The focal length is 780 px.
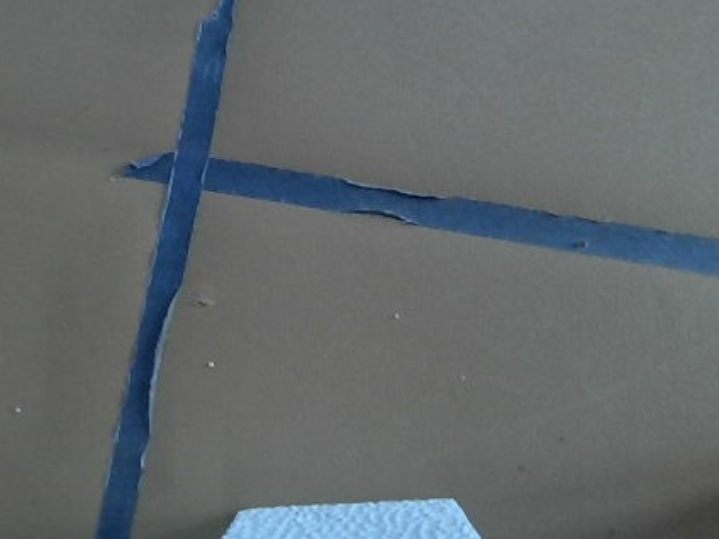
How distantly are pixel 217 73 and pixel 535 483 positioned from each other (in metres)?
0.146

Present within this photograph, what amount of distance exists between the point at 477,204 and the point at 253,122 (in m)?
0.068

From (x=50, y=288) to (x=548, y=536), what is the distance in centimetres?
15.5

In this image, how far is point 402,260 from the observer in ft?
0.732

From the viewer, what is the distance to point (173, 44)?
227 millimetres

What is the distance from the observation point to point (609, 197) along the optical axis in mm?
225

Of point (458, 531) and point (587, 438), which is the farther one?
point (587, 438)

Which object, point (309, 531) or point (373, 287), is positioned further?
point (373, 287)

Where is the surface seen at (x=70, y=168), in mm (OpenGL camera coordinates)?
(-85, 30, -224)

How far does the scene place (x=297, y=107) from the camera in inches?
8.91

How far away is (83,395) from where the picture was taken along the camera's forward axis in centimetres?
21.8

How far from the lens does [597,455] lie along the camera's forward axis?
0.719ft

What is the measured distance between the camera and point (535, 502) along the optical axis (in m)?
0.218

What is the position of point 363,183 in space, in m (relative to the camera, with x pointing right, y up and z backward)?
(0.001, 0.024, -0.224)

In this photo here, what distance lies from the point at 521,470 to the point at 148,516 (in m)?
0.104

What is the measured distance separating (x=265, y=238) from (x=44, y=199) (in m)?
0.066

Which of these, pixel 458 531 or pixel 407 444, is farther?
pixel 407 444

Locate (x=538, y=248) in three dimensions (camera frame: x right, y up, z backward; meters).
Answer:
(0.050, 0.006, -0.224)

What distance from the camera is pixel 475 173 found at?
0.739 ft

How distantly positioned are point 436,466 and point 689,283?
0.280ft

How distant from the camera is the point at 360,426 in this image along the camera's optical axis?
0.219 metres
